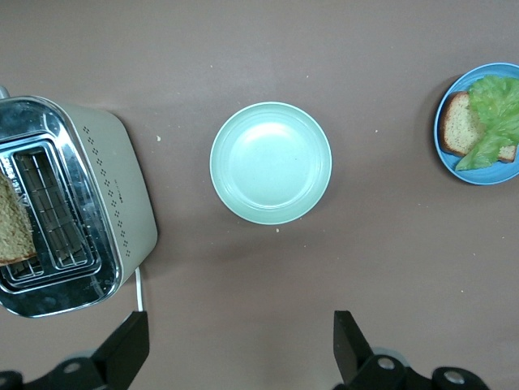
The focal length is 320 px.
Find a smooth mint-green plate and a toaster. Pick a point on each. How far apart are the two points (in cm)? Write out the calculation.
Smooth mint-green plate: at (271, 154), depth: about 52.6 cm
Toaster: at (69, 162), depth: about 34.2 cm
Difference across the image: about 22.9 cm
Depth difference = 52.6 - 34.2 = 18.4 cm
Distance = sqrt(difference across the image^2 + depth difference^2) = sqrt(22.9^2 + 18.4^2) = 29.4 cm
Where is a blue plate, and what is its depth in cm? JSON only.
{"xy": [499, 172], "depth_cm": 54.1}
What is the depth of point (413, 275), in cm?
58.4
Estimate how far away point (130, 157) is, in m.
0.485
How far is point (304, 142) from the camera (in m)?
0.521
